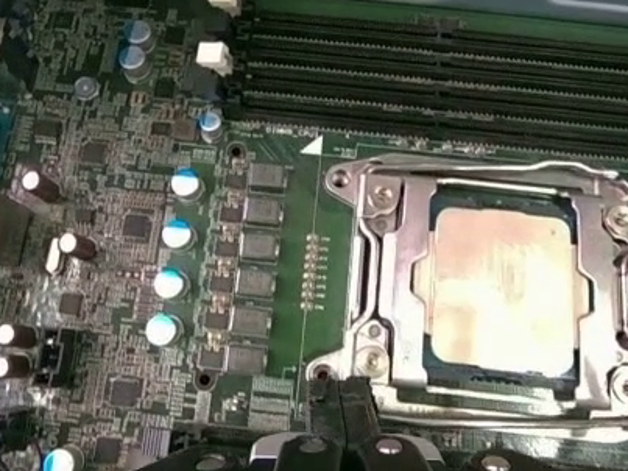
Input: The cpu: how wide?
Output: about 44 millimetres
Input: If I'm looking through this camera, how far away is the cpu?
Output: about 170 millimetres
